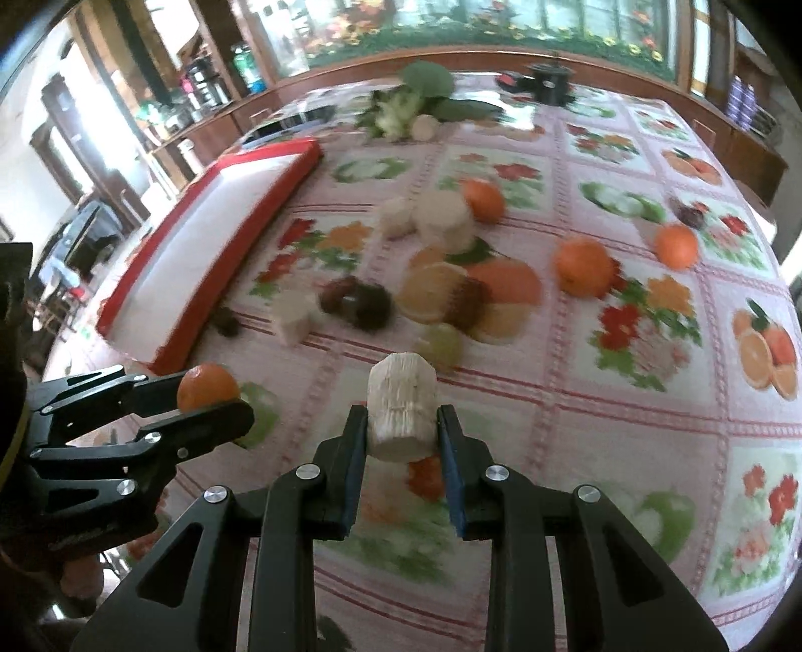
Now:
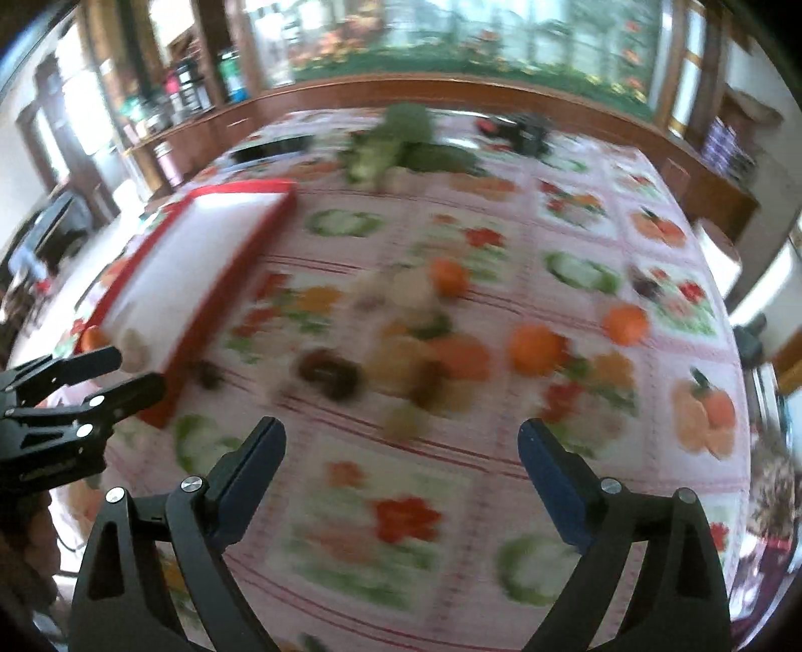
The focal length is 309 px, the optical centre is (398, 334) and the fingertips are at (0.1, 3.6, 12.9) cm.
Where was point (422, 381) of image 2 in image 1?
[462, 308]
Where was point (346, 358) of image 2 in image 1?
[377, 289]
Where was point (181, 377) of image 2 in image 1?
[200, 328]
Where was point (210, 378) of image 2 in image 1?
[231, 325]
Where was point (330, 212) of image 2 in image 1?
[353, 162]
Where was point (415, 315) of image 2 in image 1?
[449, 237]
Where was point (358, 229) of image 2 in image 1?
[384, 173]
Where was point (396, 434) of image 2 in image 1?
[435, 365]
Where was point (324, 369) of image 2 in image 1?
[350, 296]
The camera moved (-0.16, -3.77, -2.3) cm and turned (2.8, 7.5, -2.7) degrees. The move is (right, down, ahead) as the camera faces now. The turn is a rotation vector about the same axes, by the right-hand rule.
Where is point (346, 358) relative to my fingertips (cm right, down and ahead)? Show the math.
In image 1: (377, 289)
Lens distortion: small
Without the rotation = (377, 289) rotated by (-2.8, -7.5, 2.7) degrees = (338, 302)
Disparity in y = 302 − 358 = -56 px
Pixels from centre = 302 − 334 = -32 px
Depth = (focal length × move down − pixels from centre × move ahead) ÷ disparity = (309 × (-3.77) − (-32) × (-2.3)) ÷ (-56) = (-1164.93 − 73.6) ÷ (-56) = -1238.53 ÷ (-56) = 22.1 cm
Right of the camera = (x − centre x) × depth ÷ focal length = (346 − 398) × 22.1 ÷ 309 = -3.7 cm
Down from the camera = (y − centre y) × depth ÷ focal length = (358 − 334) × 22.1 ÷ 309 = 1.7 cm
Offset = (right, down, depth) − fingertips = (-3.7, 1.7, 22.1) − (0.1, 3.6, 12.9) = (-3.8, -1.9, 9.2) cm
Would the fingertips close on that exact spot? no
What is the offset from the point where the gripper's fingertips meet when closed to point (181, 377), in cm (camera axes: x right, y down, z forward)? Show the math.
In image 1: (200, 328)
Lens distortion: too large to triangulate
Estimated depth ≈ 20.7 cm
Right of the camera ≈ -17.9 cm
Down from the camera ≈ 3.5 cm
Offset = (right, down, depth) − fingertips = (-17.9, 3.5, 20.7) − (0.1, 3.6, 12.9) = (-18.0, -0.1, 7.8) cm
Would the fingertips close on that exact spot? no
